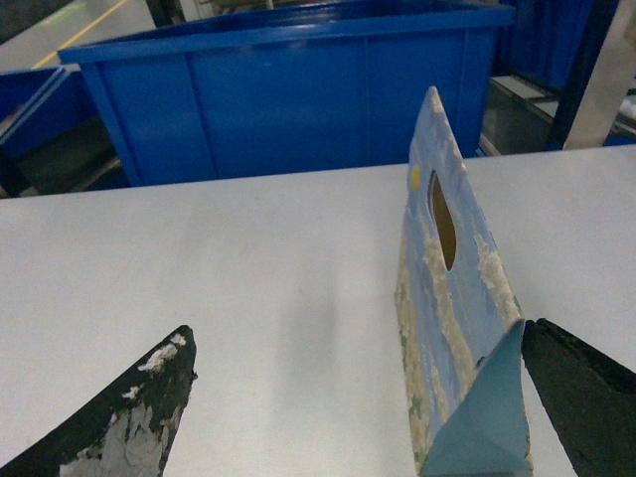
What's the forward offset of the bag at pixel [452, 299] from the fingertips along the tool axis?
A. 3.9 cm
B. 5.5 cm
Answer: A
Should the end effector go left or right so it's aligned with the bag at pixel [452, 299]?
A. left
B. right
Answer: B
